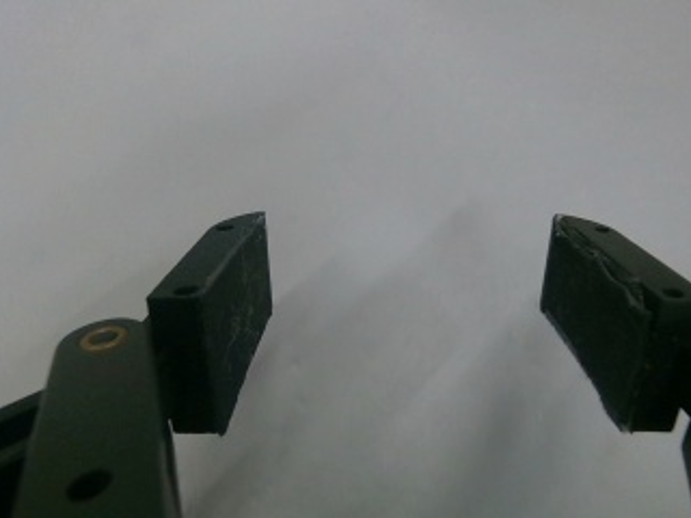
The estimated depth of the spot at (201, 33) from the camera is 0.16 meters.
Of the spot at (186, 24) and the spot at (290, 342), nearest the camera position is the spot at (290, 342).
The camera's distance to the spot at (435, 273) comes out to 0.13 meters.
